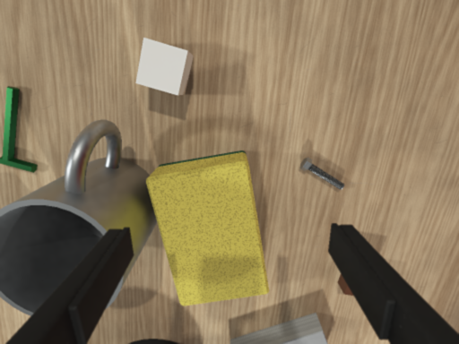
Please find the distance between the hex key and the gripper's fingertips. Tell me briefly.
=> The gap is 0.201 meters.
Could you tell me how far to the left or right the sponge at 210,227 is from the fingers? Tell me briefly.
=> 0.014 meters left, roughly.
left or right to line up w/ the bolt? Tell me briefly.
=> The answer is right.
